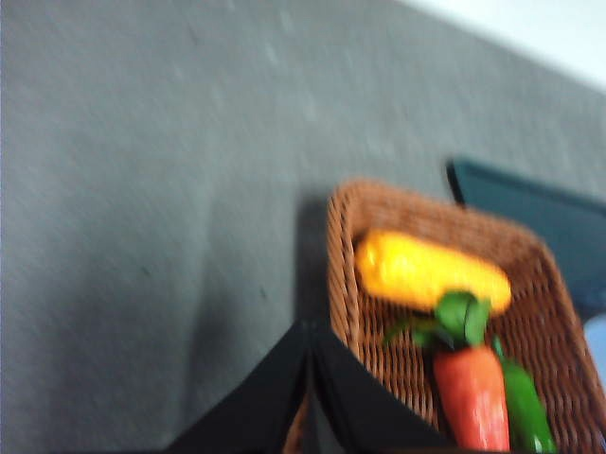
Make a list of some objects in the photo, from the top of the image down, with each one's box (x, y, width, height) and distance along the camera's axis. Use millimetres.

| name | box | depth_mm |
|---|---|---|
| brown wicker basket | [328, 181, 278, 273] | 322 |
| yellow toy corn | [355, 230, 156, 85] | 276 |
| orange toy carrot | [434, 345, 75, 106] | 267 |

